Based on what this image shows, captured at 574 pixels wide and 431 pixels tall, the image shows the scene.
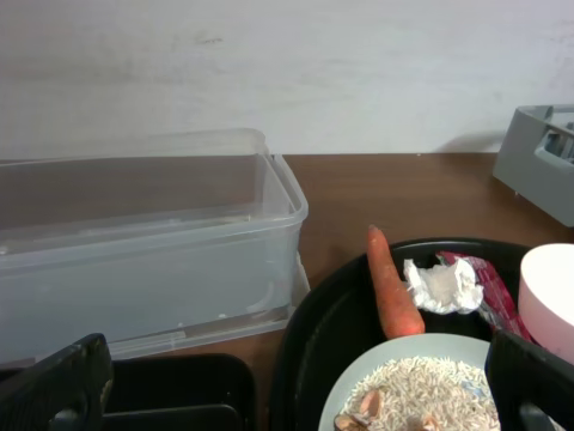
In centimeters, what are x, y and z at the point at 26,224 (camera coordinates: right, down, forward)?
(-27.1, 0.9, 41.2)

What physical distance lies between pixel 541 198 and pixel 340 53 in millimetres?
337

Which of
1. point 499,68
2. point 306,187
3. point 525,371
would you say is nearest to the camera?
point 525,371

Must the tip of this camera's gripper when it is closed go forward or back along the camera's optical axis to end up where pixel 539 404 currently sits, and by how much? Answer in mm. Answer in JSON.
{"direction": "back", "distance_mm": 21}

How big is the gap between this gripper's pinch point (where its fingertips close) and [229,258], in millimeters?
182

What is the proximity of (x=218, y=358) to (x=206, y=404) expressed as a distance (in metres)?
0.04

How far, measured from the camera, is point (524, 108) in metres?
0.53

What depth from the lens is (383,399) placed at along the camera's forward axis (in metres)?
0.25

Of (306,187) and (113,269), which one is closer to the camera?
(113,269)

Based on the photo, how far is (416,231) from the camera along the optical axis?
448mm

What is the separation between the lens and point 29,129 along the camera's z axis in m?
0.58

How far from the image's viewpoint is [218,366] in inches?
9.71

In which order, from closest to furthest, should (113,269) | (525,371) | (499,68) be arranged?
1. (525,371)
2. (113,269)
3. (499,68)

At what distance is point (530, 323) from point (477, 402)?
8.3cm

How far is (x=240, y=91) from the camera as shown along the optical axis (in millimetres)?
574

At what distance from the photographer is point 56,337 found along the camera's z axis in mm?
272

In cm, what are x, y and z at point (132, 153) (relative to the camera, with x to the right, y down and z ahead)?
(-15.9, -6.3, 40.6)

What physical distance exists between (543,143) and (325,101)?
0.30 meters

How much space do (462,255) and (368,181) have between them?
20.1 centimetres

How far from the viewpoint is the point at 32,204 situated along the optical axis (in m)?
0.41

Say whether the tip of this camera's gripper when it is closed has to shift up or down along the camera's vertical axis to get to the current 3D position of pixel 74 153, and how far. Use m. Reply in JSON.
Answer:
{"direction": "up", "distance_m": 0.096}

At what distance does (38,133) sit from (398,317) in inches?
22.62

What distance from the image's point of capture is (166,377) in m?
0.25

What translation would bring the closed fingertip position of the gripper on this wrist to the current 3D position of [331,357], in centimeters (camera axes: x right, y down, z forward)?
(3.1, 7.3, 19.7)

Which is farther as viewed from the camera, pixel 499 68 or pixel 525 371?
pixel 499 68

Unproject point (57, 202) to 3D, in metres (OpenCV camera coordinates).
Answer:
(-0.238, -0.013, 0.412)

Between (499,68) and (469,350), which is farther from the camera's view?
(499,68)
